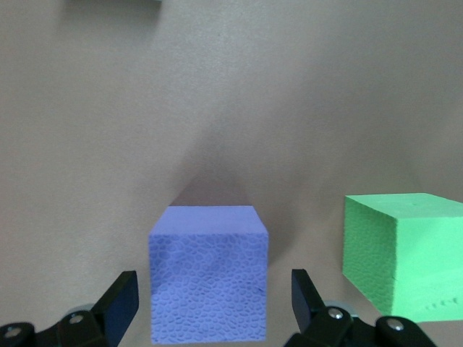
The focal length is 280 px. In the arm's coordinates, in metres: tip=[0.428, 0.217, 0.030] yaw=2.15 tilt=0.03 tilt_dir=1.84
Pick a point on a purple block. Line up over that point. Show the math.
Purple block: pixel (207, 249)
Where the gripper would land: (214, 276)
Error right in the picture ~ -0.002 m
Error up in the picture ~ 0.026 m
Picture right, in the arm's axes = (cos(yaw), sin(yaw)) = (cos(2.15), sin(2.15)) = (-0.547, 0.837)
Picture up, in the arm's axes = (-sin(yaw), cos(yaw)) = (-0.837, -0.547)
Move = error right * picture right + error up * picture up = -0.002 * (-0.547, 0.837) + 0.026 * (-0.837, -0.547) = (-0.021, -0.016) m
Goal = tip + move = (0.428, 0.217) + (-0.021, -0.016) = (0.407, 0.201) m
Distance to move = sqrt((-0.021)**2 + (-0.016)**2) = 0.026 m
Already lined up (within 0.02 m)? 0.026 >= 0.02, so no
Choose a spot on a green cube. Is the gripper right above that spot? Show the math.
Green cube: pixel (404, 238)
Where the gripper would land: (214, 276)
Error right in the picture ~ 0.100 m
Error up in the picture ~ 0.028 m
Picture right, in the arm's axes = (cos(yaw), sin(yaw)) = (cos(2.15), sin(2.15)) = (-0.547, 0.837)
Picture up, in the arm's axes = (-sin(yaw), cos(yaw)) = (-0.837, -0.547)
Move = error right * picture right + error up * picture up = 0.100 * (-0.547, 0.837) + 0.028 * (-0.837, -0.547) = (-0.078, 0.068) m
Goal = tip + move = (0.428, 0.217) + (-0.078, 0.068) = (0.350, 0.285) m
Distance to move = sqrt((-0.078)**2 + 0.068**2) = 0.103 m
Lined up (within 0.02 m)? 0.103 >= 0.02, so no
